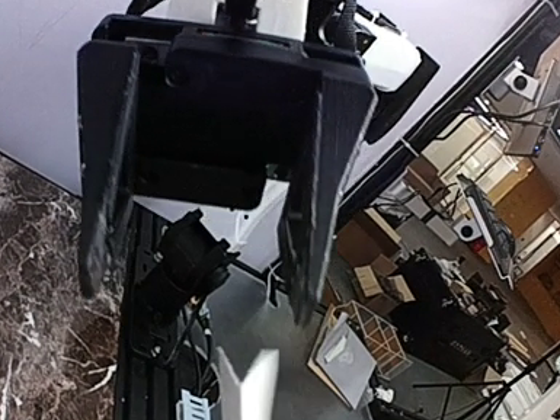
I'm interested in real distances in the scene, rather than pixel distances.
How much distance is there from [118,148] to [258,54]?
60 millimetres

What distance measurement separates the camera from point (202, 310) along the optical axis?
2.218 ft

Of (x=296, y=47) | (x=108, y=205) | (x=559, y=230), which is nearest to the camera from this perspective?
(x=108, y=205)

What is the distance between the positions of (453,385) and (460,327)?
54.1 cm

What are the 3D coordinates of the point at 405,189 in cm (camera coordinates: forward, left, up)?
(85.2, -21.7, 3.7)

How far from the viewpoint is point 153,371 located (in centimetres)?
54.3

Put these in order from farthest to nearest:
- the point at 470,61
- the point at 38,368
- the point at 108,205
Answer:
1. the point at 470,61
2. the point at 38,368
3. the point at 108,205

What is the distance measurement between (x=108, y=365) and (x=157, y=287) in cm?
12.3

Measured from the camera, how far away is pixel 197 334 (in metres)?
0.648

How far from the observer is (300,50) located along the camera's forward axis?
0.566 ft

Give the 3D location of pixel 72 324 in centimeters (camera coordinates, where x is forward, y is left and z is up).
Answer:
(50.6, 22.8, -12.5)

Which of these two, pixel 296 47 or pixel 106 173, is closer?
pixel 106 173

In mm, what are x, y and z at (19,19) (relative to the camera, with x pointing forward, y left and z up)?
(589, 350, 270)

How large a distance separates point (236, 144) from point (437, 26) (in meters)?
0.632

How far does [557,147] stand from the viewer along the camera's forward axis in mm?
5165

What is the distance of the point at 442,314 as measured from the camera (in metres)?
3.437

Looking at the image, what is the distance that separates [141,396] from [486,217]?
538 millimetres

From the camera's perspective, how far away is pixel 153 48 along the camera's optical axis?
169 millimetres

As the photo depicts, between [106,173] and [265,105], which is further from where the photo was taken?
[265,105]

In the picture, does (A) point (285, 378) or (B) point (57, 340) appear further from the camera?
(A) point (285, 378)

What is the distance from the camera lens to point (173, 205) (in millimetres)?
815

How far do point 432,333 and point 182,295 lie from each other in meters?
3.269

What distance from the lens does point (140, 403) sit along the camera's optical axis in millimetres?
494
